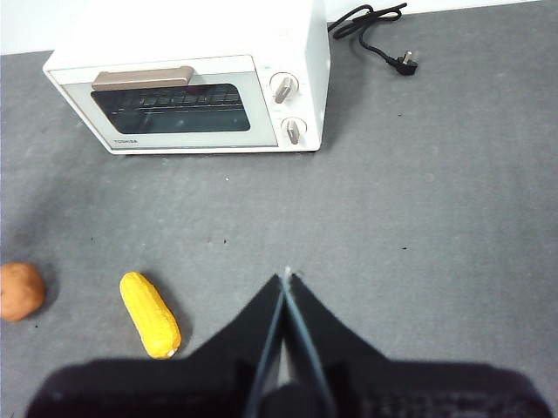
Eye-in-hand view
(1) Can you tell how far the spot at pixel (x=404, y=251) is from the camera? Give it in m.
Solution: Approximately 0.509 m
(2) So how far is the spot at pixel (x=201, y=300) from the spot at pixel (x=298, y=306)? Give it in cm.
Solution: Approximately 44.1 cm
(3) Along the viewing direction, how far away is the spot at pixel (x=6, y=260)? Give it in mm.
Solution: Approximately 611 mm
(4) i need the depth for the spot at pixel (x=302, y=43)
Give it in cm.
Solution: Approximately 45.7 cm
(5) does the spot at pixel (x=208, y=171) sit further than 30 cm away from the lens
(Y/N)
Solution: Y
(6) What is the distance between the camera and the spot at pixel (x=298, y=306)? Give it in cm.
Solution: Approximately 10.4 cm
